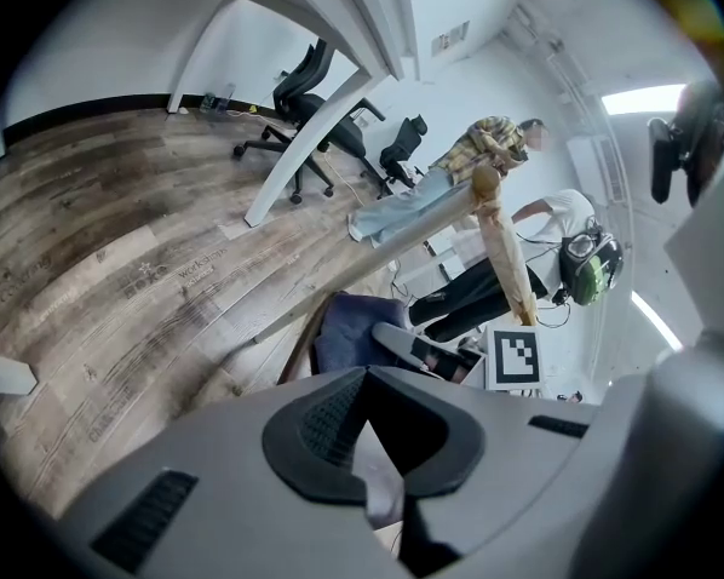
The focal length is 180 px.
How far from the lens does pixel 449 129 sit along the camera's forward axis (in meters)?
1.949

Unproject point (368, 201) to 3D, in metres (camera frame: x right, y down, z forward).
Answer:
(0.071, -0.963, 1.874)

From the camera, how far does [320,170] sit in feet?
3.549

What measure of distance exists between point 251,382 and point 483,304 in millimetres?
1222

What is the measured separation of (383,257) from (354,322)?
94mm

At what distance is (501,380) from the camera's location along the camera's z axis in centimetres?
13.4

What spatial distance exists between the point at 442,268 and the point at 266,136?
3.010 meters

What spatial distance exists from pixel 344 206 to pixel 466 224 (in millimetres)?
1006

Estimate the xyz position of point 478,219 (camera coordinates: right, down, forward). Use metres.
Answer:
(0.153, -0.090, 0.205)

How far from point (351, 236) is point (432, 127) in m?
2.381

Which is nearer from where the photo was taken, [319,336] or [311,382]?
[311,382]

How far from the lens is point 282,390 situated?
0.263ft

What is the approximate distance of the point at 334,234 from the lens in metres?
1.127

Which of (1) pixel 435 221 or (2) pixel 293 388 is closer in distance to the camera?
(2) pixel 293 388

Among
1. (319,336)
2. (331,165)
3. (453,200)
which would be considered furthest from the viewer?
(331,165)

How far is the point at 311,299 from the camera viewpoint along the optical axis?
32.8 centimetres

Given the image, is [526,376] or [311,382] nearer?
[311,382]

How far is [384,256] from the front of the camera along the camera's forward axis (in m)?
0.238

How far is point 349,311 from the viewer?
0.242 meters

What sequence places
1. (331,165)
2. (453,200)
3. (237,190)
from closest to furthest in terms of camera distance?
(453,200) < (237,190) < (331,165)

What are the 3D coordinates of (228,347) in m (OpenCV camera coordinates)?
(-0.395, 0.174, 0.463)

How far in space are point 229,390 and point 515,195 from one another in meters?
3.706

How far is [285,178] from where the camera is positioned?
541 mm
